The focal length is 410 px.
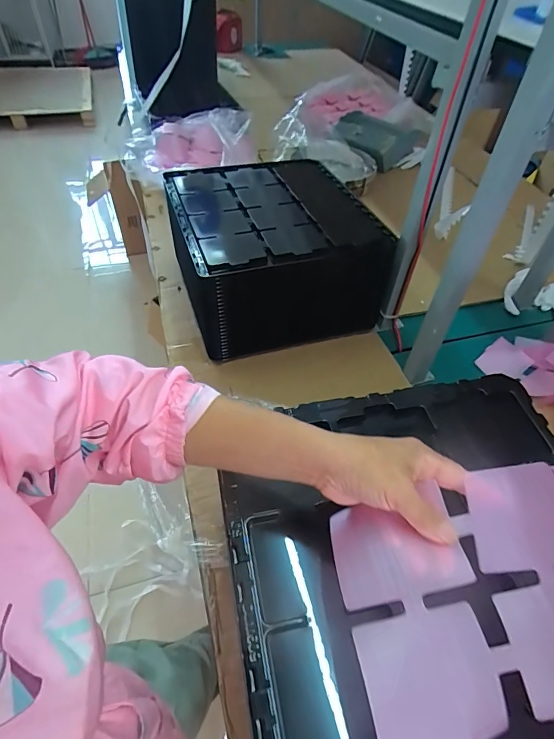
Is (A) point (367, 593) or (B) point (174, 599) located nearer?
(A) point (367, 593)

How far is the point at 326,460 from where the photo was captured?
288mm

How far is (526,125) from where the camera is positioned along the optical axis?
1.437ft

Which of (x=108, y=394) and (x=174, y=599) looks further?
(x=174, y=599)

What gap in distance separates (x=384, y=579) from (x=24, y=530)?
8.90 inches

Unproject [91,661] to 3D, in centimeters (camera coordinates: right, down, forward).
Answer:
(-9.7, 15.3, 21.3)

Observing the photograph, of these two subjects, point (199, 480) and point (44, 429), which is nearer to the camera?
point (44, 429)

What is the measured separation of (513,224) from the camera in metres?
1.095

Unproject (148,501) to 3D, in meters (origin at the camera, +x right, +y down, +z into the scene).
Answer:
(-0.215, 0.222, 0.683)

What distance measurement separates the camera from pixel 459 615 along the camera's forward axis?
0.906ft

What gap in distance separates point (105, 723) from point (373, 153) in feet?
4.911

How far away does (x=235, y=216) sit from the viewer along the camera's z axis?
2.355 ft

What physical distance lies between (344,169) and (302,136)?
0.640 ft

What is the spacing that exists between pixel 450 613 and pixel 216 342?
52.9 centimetres

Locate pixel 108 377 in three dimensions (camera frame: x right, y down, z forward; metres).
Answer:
(-0.129, 0.006, 0.312)

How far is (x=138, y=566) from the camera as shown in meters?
1.191

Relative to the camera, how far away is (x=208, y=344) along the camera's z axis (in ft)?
2.332

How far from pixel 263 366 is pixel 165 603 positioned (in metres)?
0.809

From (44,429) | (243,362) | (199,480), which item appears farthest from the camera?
(243,362)

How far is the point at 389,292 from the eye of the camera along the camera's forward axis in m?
0.764

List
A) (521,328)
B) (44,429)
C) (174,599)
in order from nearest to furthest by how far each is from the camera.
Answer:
(44,429), (521,328), (174,599)

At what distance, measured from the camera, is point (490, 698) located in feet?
0.839
